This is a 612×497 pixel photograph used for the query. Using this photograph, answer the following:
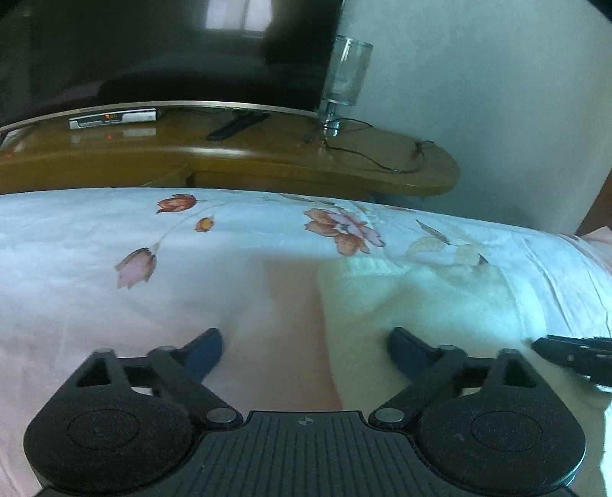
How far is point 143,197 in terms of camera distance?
0.235m

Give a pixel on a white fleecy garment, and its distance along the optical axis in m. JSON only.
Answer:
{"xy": [417, 302], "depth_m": 0.168}

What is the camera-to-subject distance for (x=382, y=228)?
27.3 centimetres

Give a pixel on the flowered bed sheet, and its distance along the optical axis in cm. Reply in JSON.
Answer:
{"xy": [115, 306], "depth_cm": 15.0}

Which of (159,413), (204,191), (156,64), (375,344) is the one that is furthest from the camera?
(156,64)

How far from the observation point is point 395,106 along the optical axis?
0.785 metres

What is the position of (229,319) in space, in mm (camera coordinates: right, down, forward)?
(-46, 33, 165)

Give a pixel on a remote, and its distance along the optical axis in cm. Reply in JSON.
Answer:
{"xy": [235, 126], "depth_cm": 57.8}

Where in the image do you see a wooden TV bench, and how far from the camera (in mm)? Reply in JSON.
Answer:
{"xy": [268, 161], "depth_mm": 528}

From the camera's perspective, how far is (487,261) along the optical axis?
0.276m

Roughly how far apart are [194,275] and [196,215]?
71 mm

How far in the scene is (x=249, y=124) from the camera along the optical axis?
60.3 cm

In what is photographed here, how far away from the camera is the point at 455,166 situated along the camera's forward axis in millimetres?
784

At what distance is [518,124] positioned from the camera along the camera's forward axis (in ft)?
2.602

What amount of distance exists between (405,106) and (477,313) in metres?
0.845

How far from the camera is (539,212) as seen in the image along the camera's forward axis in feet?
3.554

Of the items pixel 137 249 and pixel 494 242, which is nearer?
pixel 137 249

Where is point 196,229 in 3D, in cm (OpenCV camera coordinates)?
(-8.8, -2.8, 21.7)

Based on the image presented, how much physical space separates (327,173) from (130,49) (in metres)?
0.541

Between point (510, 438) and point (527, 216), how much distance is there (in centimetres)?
151.2
